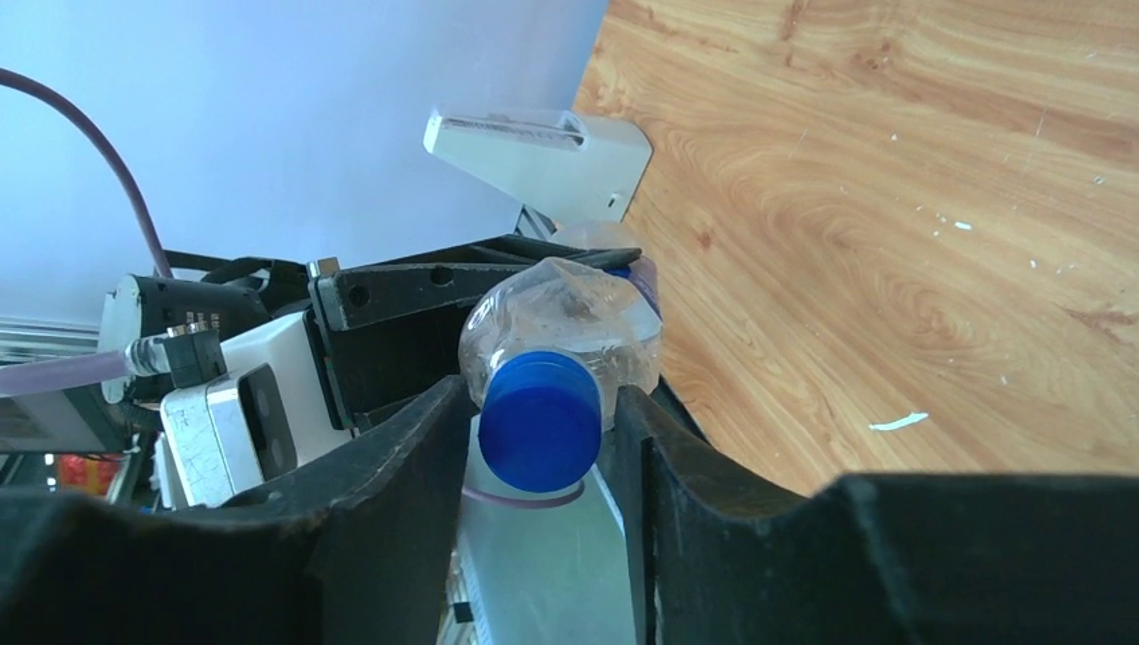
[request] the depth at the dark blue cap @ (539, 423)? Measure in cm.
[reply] 13.5
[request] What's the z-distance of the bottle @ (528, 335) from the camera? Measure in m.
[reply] 0.174
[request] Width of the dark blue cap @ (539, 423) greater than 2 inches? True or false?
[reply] False
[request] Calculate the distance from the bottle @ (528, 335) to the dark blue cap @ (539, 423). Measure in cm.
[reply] 4.5
